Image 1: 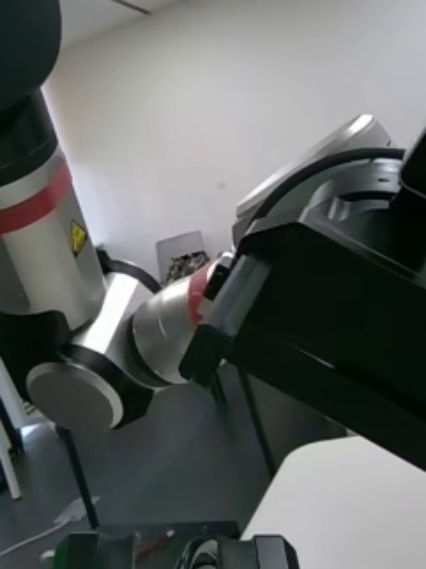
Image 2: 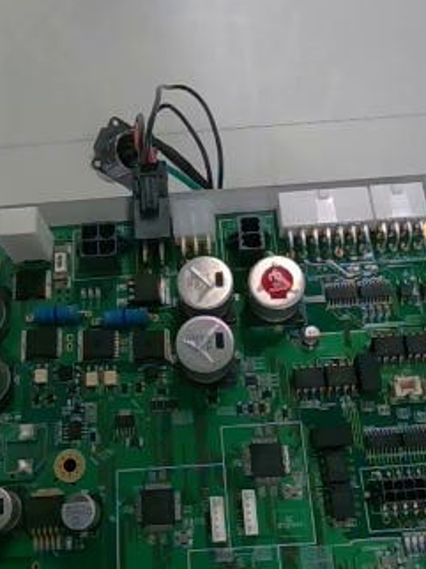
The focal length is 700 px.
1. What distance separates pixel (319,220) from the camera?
Roughly 0.24 meters.
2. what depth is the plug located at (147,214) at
Maybe 0.24 meters.
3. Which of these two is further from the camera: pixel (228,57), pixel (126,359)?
I think pixel (228,57).
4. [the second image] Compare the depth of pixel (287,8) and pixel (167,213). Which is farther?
Pixel (287,8).
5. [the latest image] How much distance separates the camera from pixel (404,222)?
Looks like 0.24 meters.
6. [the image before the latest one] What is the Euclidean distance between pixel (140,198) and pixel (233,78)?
My estimate is 1.33 meters.
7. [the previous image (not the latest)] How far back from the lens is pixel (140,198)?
Maybe 6.08 meters.
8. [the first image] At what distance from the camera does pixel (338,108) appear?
Pixel (338,108) sits about 5.30 meters away.
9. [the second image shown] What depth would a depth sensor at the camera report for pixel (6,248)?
Approximately 0.23 meters.
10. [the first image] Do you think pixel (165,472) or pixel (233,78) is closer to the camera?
Closer: pixel (165,472)
